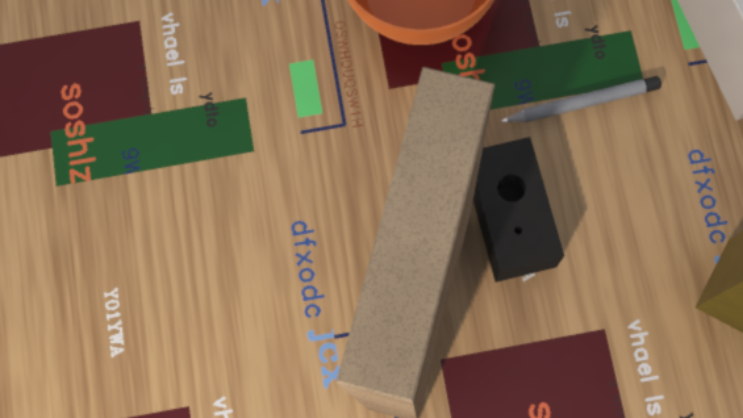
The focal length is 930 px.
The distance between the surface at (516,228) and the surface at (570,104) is 9 centimetres.
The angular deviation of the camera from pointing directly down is 15 deg.
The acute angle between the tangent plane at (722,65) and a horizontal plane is 90 deg.
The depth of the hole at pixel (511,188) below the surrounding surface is 2 centimetres.
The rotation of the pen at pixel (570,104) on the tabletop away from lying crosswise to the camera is 14 deg.
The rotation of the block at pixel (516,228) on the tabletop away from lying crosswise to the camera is 77 deg.
